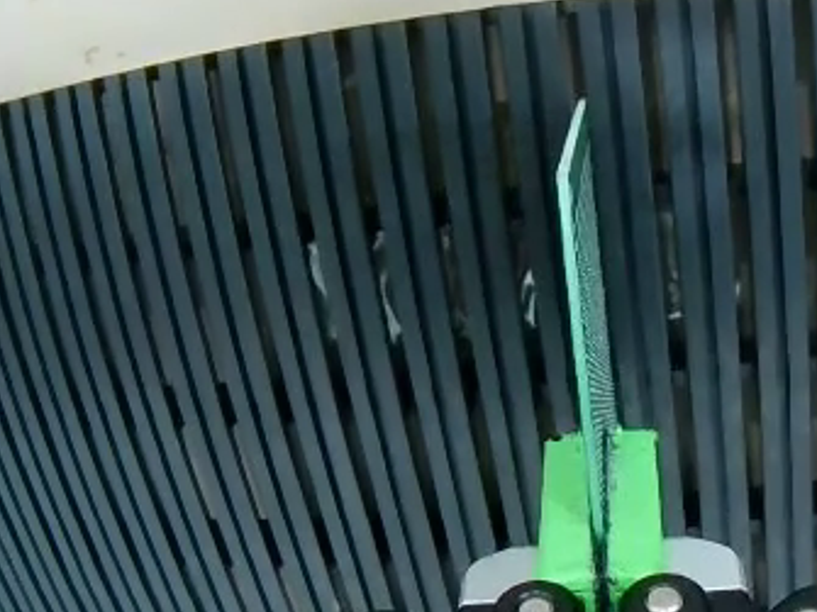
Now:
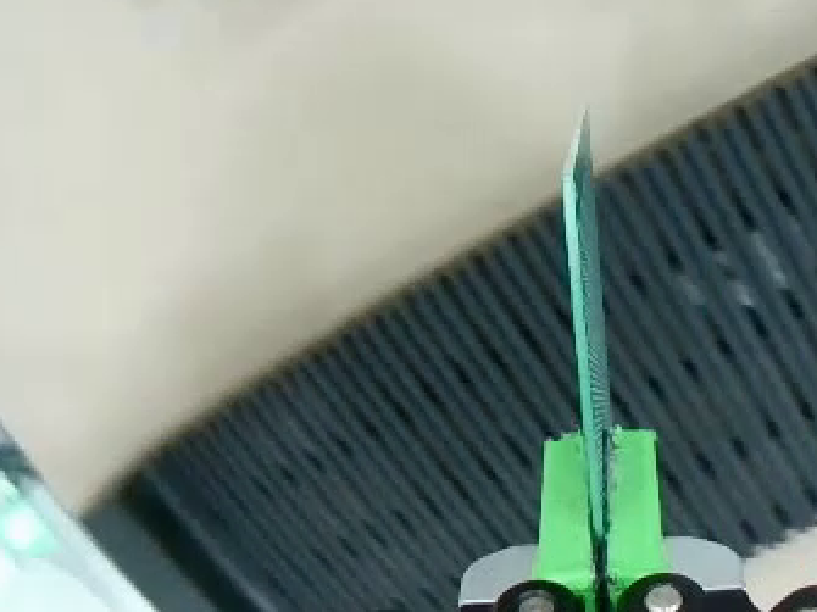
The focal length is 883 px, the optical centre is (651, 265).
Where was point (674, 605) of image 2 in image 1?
on the gripper
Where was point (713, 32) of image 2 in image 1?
out of view
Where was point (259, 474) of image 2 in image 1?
out of view
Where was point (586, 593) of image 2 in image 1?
on the gripper
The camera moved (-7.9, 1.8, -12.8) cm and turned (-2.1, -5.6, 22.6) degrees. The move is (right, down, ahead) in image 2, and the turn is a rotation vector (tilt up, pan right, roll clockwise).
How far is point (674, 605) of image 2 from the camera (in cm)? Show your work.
In image 1: it moves with the camera, so can't triangulate
Estimated depth ≈ 10.2 cm
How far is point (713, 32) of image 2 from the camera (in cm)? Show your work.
In image 1: out of view, so can't triangulate
Estimated depth ≈ 32.1 cm
